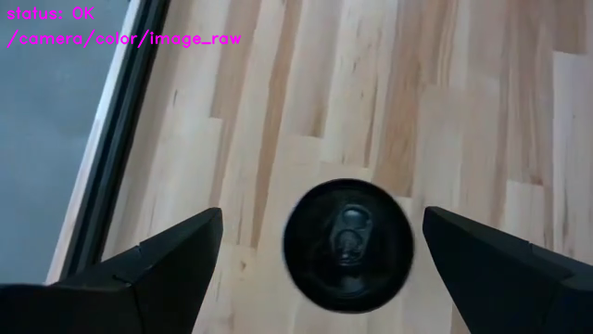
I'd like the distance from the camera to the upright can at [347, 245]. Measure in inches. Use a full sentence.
The upright can at [347, 245] has a depth from the camera of 4.7 inches.
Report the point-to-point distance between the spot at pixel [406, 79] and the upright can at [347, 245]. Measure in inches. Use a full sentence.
In the real scene, the spot at pixel [406, 79] and the upright can at [347, 245] are separated by 9.4 inches, point to point.
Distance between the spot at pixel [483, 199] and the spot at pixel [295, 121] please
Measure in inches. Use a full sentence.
The Euclidean distance from the spot at pixel [483, 199] to the spot at pixel [295, 121] measures 7.6 inches.
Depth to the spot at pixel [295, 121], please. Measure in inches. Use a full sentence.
The spot at pixel [295, 121] lies at roughly 11.6 inches from the camera.
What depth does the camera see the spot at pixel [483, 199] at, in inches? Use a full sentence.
From the look of it, the spot at pixel [483, 199] is 11.0 inches from the camera.
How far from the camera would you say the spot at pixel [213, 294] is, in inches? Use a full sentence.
The distance from the camera to the spot at pixel [213, 294] is 10.5 inches.
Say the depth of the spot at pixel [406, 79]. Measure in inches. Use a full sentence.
The spot at pixel [406, 79] appears at a camera distance of 11.9 inches.
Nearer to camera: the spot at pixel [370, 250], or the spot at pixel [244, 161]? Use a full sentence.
Weighing the spot at pixel [370, 250] against the spot at pixel [244, 161] for camera distance, the nearer is the spot at pixel [370, 250].
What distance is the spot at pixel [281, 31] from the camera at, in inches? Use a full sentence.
In this image, the depth of the spot at pixel [281, 31] is roughly 12.4 inches.
